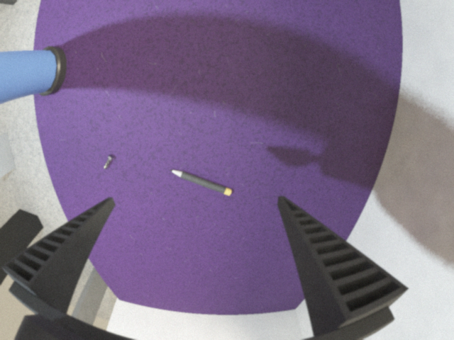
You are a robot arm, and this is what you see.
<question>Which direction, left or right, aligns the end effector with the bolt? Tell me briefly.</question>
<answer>Left for the bolt.</answer>
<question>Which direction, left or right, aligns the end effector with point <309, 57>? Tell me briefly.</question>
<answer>Right for point <309, 57>.</answer>
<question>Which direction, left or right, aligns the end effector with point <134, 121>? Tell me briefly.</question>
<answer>Left for point <134, 121>.</answer>
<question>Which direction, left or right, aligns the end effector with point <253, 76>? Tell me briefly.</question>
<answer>Right for point <253, 76>.</answer>
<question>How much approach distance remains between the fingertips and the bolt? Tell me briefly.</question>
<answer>Around 17.3cm forward.</answer>
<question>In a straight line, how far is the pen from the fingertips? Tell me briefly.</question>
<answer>The fingertips are 19.0cm from the pen.</answer>
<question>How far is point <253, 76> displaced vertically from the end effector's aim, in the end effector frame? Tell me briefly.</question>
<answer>Moving 6.9cm up aligns it.</answer>
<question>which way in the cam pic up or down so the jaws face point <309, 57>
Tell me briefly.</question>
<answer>Nudge it up.</answer>
